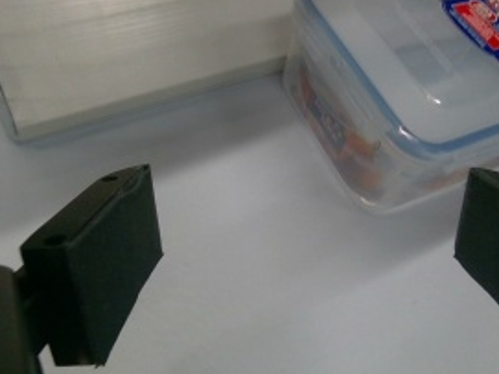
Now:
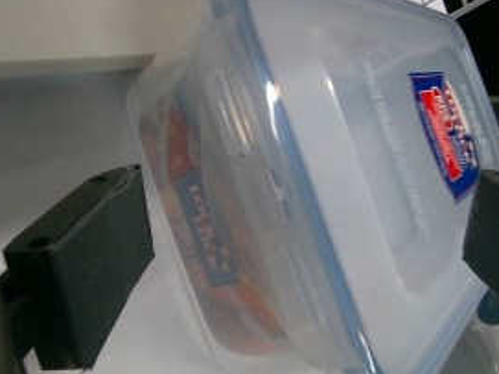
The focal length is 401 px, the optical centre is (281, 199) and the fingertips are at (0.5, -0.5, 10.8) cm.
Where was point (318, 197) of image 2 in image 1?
[362, 66]
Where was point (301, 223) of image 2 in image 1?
[354, 80]
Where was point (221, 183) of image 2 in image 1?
[324, 89]
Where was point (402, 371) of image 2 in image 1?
[438, 139]
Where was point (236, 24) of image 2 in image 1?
[304, 7]
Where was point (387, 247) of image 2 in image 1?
[419, 85]
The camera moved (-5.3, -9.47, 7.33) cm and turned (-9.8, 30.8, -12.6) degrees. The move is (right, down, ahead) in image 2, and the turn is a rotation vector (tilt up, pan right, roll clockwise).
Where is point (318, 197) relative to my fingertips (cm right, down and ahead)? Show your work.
Same point in image 1: (362, 66)
Lens distortion: small
Corrected for the turn = (362, 66) rotated by (9.8, -30.8, 12.6) degrees = (178, -22)
Disparity in y = -22 − 197 = -219 px
Pixels from centre = -22 − 199 = -221 px
Depth = (focal length × move down − pixels from centre × move ahead) / disparity = (401 × (-9.47) − (-221) × 7.33) / (-219) = (-3797.47 − (-1619.93)) / (-219) = -2177.54 / (-219) = 9.9 cm
Right of the camera = (x − centre x) × depth / focal length = (318 − 281) × 9.9 / 401 = 0.9 cm
Down from the camera = (y − centre y) × depth / focal length = (197 − 199) × 9.9 / 401 = 0.0 cm
From the fingertips = (right, down, depth) − fingertips = (0.9, 0.0, 9.9) − (0.5, -0.5, 10.8) = (0.4, 0.5, -0.9) cm
Between the fingers? yes
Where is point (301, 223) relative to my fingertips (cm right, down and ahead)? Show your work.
Same point in image 1: (354, 80)
Lens distortion: small
Corrected for the turn = (354, 80) rotated by (9.8, -30.8, 12.6) degrees = (166, -10)
Disparity in y = -10 − 223 = -233 px
Pixels from centre = -10 − 199 = -209 px
Depth = (focal length × move down − pixels from centre × move ahead) / disparity = (401 × (-9.47) − (-209) × 7.33) / (-233) = (-3797.47 − (-1531.97)) / (-233) = -2265.5 / (-233) = 9.7 cm
Right of the camera = (x − centre x) × depth / focal length = (301 − 281) × 9.7 / 401 = 0.5 cm
Down from the camera = (y − centre y) × depth / focal length = (223 − 199) × 9.7 / 401 = 0.6 cm
From the fingertips = (right, down, depth) − fingertips = (0.5, 0.6, 9.7) − (0.5, -0.5, 10.8) = (0.0, 1.1, -1.1) cm
Between the fingers? yes
